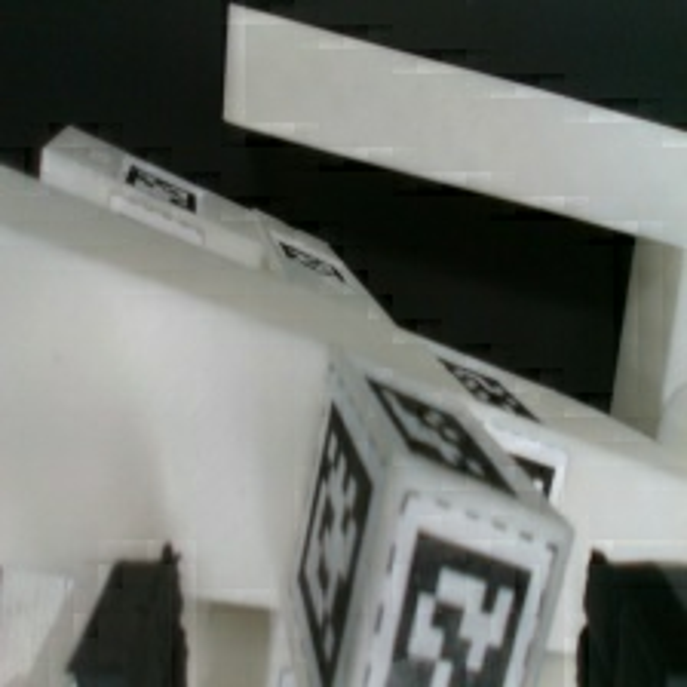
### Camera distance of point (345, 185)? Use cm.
Its depth is about 18.6 cm.

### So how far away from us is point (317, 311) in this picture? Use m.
0.105 m or so.

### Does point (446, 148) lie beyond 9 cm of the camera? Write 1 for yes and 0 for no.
1

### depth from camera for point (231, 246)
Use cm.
Around 16.1 cm.

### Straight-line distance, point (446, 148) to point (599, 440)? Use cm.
roughly 6.6 cm

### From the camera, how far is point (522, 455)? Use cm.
Its depth is about 10.9 cm.

